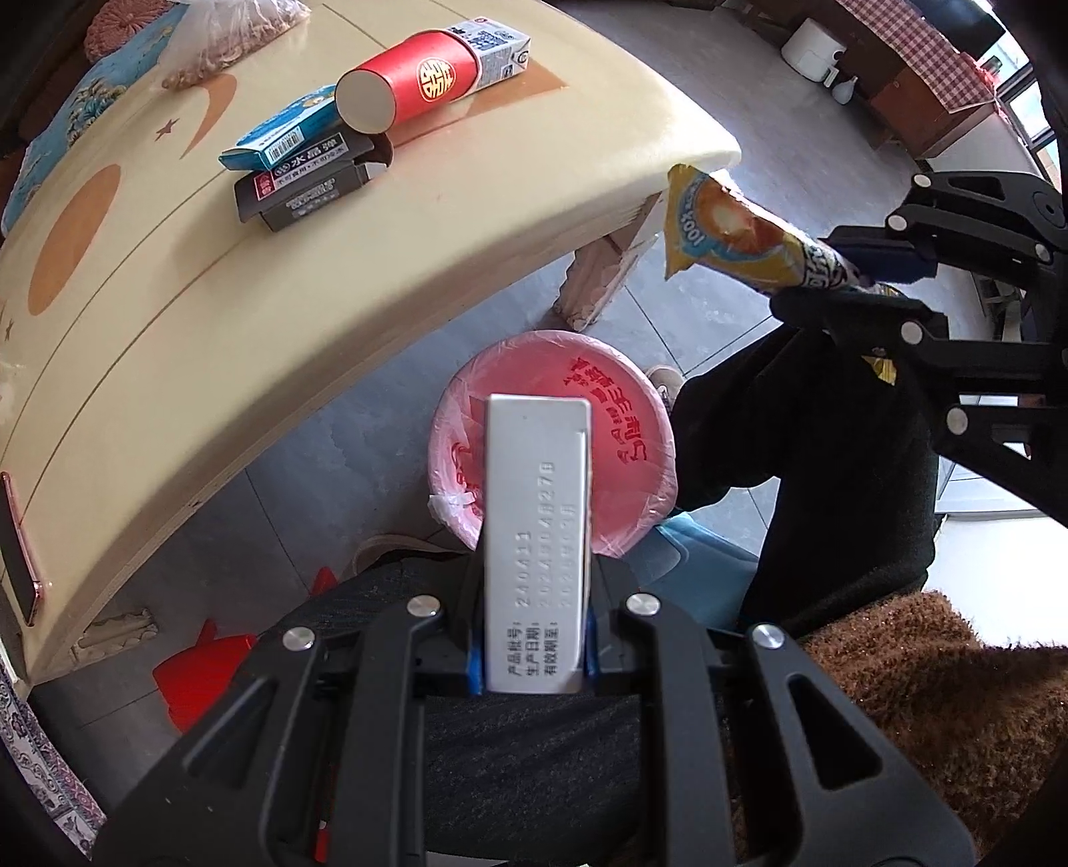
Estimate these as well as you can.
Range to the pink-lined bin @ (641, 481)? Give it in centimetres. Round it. Around 46 cm.
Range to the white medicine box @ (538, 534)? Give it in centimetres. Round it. Around 7 cm.
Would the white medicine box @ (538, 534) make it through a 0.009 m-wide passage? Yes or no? No
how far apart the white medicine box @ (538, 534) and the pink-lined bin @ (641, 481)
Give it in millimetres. Around 406 mm.
